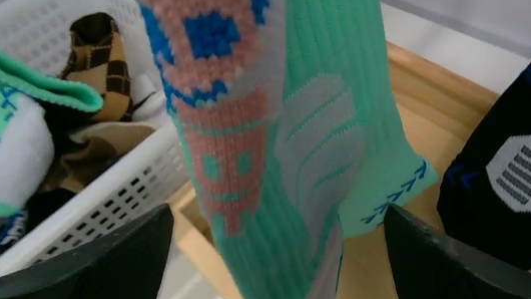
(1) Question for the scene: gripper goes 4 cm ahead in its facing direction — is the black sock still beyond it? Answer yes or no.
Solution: Yes.
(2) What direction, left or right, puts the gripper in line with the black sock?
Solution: right
